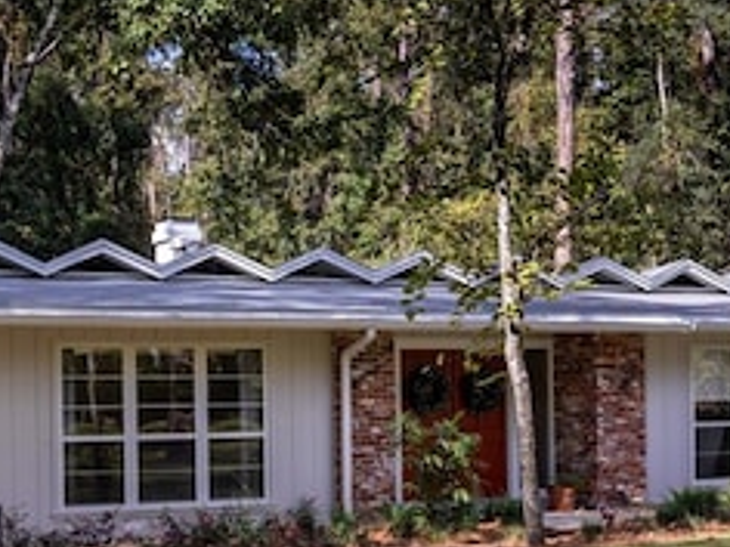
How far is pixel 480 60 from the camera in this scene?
46.8 feet

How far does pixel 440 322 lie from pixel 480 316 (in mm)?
572

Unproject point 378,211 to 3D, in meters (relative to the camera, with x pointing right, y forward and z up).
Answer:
(0.27, 30.13, 1.22)

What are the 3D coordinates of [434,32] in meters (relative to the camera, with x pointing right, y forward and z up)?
(0.66, 14.34, 2.27)

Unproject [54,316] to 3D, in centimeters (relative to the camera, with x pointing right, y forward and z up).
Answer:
(-298, 1411, -42)

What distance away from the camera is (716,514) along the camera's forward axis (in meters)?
16.0

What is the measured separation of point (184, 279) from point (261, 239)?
49.7 ft

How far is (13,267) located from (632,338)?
7675mm

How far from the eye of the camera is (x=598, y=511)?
16733 mm

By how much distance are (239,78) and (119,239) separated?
50.7ft

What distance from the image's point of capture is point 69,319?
14257mm

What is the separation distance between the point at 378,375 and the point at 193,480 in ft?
8.20

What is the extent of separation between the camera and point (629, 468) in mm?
17680

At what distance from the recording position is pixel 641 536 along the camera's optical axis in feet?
48.4

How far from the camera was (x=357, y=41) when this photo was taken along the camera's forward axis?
17.7 metres

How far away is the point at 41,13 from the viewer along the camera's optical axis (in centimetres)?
1694

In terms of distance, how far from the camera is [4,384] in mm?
14603

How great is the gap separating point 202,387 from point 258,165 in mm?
14639
